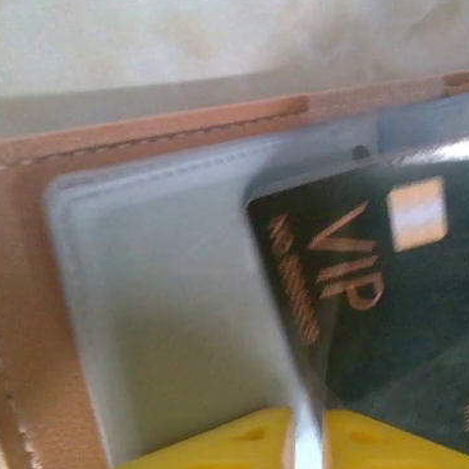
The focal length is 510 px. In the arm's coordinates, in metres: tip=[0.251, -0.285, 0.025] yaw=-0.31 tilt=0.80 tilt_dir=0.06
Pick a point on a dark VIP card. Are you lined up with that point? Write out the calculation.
Dark VIP card: at (385, 252)
Spot straight below the gripper: (298, 429)
Error right in the image ≈ 0.008 m
Error up in the image ≈ 0.035 m
Image right, in the arm's axes = (cos(yaw), sin(yaw)) = (cos(-0.31), sin(-0.31)) = (0.952, -0.305)
Image up, in the arm's axes = (-sin(yaw), cos(yaw)) = (0.305, 0.952)
Move = error right * image right + error up * image up = 0.008 * (0.952, -0.305) + 0.035 * (0.305, 0.952) = (0.018, 0.031) m
Target = tip + move = (0.251, -0.285) + (0.018, 0.031) = (0.269, -0.254) m
Distance to move = sqrt(0.018^2 + 0.031^2) = 0.036 m
Lined up (within 0.02 m)? 0.036 >= 0.02, so no
